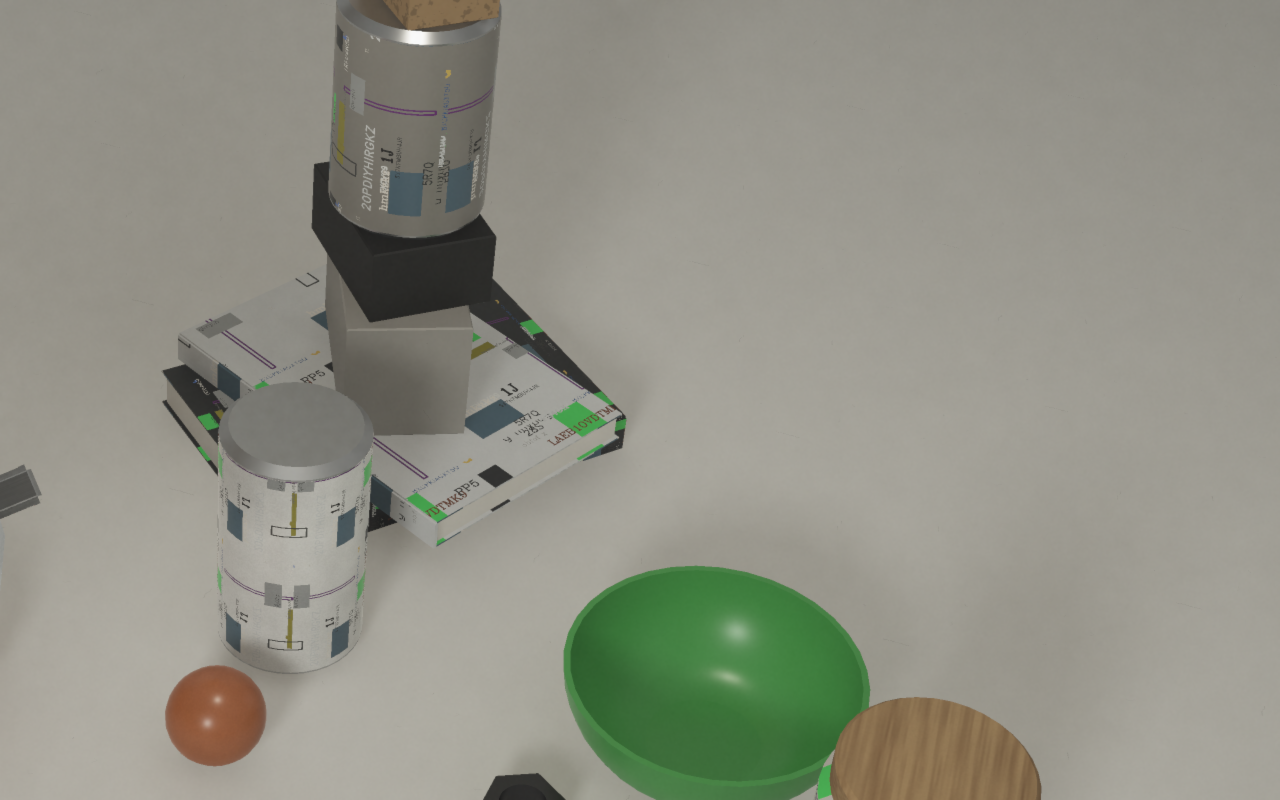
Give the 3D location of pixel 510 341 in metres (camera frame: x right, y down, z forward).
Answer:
(-0.067, -0.030, 1.193)

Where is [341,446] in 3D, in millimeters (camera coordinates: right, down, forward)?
(-127, 20, 978)

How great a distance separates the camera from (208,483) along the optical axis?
1134mm

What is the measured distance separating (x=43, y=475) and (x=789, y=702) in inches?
15.02

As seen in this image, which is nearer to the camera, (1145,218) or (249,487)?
(249,487)

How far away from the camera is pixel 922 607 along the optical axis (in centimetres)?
112.4

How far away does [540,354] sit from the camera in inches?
47.82

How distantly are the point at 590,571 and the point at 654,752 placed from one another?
0.12m

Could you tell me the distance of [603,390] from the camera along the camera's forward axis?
4.038ft

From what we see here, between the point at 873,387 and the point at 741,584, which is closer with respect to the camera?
the point at 741,584

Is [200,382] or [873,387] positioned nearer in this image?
[200,382]

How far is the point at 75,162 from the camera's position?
4.404ft

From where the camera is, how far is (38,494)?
83.9 cm

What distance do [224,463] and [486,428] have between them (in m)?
0.19

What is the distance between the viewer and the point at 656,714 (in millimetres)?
1040

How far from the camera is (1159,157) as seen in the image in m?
1.50
